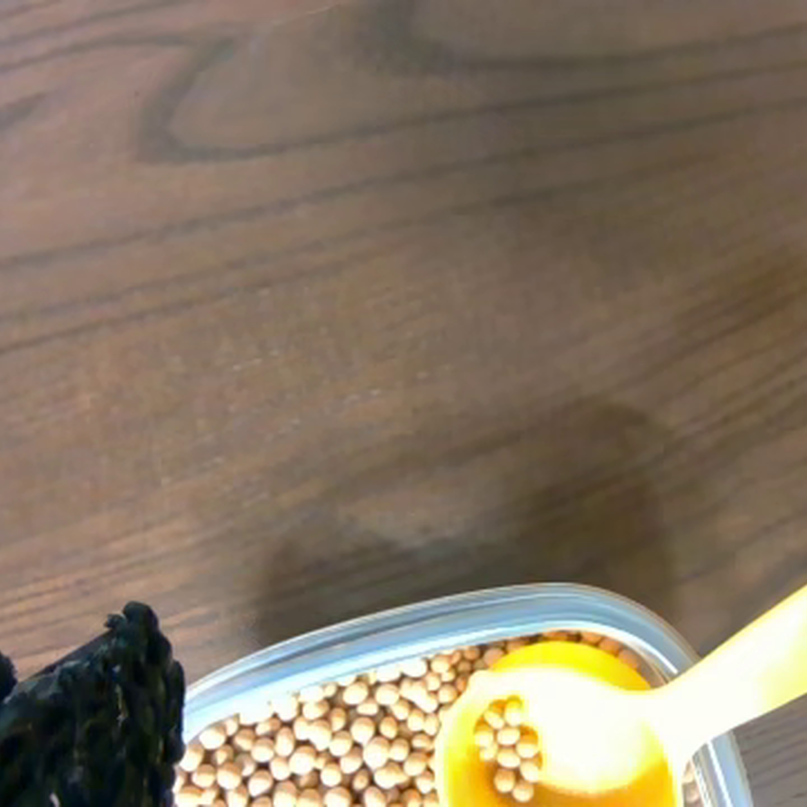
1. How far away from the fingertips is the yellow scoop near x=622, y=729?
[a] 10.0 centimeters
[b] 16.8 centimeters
a
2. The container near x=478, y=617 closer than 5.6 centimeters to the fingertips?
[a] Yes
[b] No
b
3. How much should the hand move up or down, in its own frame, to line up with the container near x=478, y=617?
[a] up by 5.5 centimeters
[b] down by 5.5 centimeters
b
